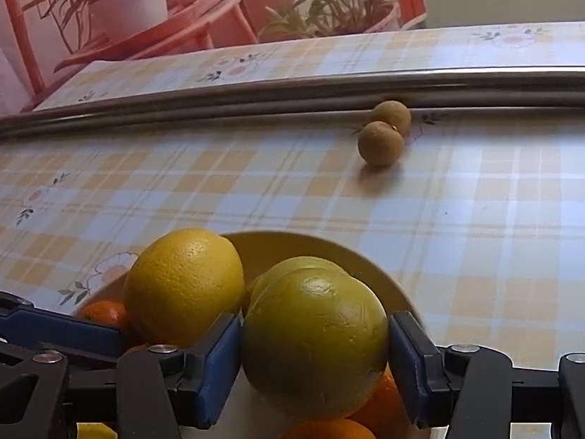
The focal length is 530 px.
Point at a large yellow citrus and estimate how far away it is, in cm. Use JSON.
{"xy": [187, 279], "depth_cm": 21.8}
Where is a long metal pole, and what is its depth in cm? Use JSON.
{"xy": [466, 87], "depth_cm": 33.5}
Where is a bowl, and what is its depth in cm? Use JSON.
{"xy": [246, 430], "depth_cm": 20.5}
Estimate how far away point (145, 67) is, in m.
0.613
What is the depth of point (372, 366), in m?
0.124
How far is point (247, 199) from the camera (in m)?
0.339
